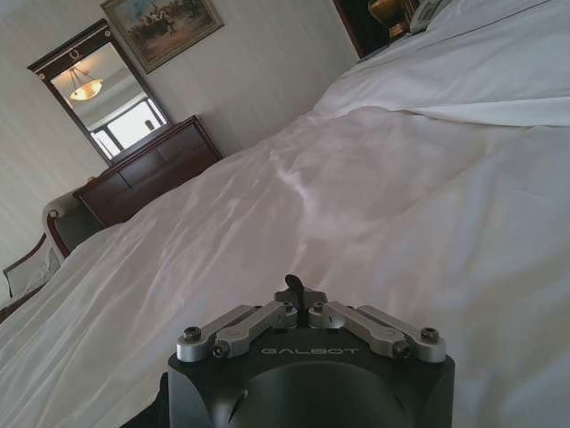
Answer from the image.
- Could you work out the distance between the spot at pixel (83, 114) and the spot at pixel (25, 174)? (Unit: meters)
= 0.747
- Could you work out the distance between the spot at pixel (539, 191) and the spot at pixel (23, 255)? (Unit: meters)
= 3.949
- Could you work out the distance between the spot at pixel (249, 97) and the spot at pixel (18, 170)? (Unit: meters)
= 2.110
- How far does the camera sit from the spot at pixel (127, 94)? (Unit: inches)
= 118.1
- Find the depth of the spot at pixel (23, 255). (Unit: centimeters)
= 320.7
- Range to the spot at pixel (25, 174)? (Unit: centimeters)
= 304.1
